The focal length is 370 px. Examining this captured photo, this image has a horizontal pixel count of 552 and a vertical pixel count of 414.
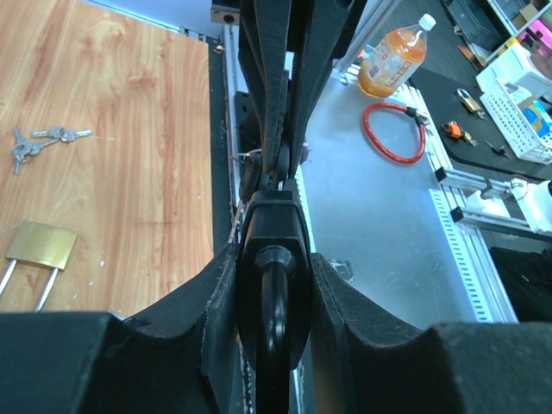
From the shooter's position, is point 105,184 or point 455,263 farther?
point 455,263

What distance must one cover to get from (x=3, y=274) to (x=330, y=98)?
68.2 centimetres

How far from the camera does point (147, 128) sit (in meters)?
0.567

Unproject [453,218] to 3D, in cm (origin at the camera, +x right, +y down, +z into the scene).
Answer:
(38.8, 2.6, 81.2)

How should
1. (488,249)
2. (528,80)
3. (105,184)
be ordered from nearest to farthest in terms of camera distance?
(105,184)
(488,249)
(528,80)

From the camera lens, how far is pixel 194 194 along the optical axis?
54.4cm

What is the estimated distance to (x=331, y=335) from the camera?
0.069m

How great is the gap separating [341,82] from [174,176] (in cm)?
52.7

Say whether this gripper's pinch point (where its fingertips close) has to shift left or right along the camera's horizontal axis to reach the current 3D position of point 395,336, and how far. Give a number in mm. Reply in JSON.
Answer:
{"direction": "right", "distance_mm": 23}

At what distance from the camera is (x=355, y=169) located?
0.745m

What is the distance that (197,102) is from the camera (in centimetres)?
64.4

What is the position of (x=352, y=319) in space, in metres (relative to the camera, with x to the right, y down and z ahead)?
(0.017, 0.025, 0.081)

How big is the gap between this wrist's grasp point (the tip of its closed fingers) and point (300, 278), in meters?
0.030

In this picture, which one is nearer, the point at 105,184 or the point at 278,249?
the point at 278,249

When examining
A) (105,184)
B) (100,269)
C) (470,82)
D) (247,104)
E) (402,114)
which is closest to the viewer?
(100,269)

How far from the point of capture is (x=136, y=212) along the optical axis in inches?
19.25

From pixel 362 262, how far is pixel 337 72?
502 millimetres

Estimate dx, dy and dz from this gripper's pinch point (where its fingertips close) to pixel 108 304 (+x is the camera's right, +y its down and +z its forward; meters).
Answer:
(-0.189, 0.089, 0.268)

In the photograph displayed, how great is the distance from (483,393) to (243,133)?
620mm

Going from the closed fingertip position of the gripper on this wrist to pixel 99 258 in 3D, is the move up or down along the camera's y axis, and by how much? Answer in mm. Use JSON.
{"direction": "down", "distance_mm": 41}

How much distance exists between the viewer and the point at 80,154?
0.495 metres

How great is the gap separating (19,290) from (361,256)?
1.575 feet

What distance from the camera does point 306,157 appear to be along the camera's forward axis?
0.681 m

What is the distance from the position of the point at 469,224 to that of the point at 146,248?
0.688 metres

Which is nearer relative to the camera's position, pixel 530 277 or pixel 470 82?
pixel 530 277

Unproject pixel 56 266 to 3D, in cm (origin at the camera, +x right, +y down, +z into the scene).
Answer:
(-23.8, 6.4, 40.0)

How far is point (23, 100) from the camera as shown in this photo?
0.498m
